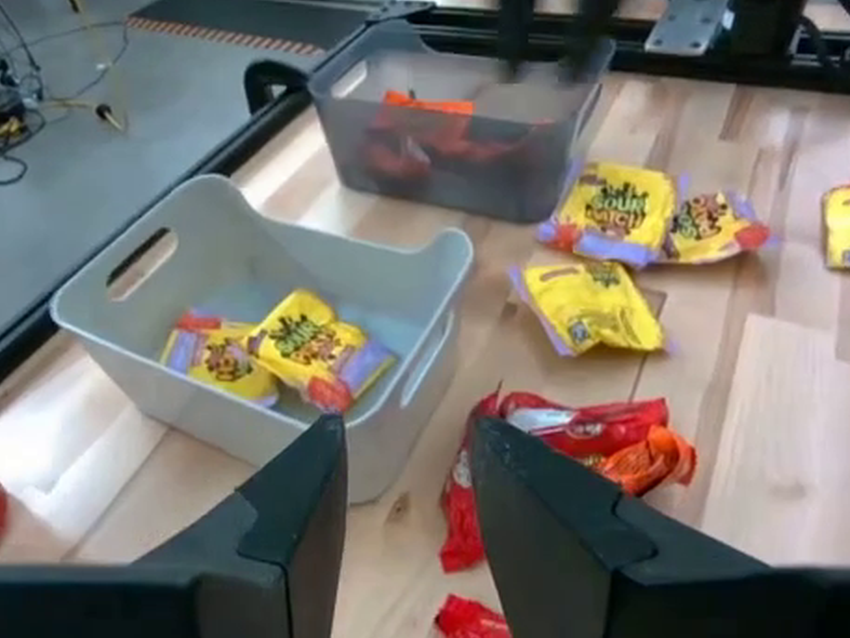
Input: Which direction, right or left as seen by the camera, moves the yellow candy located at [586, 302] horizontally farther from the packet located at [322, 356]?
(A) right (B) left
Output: A
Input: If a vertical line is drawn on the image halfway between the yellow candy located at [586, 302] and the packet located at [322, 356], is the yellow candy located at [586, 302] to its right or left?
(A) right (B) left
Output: A
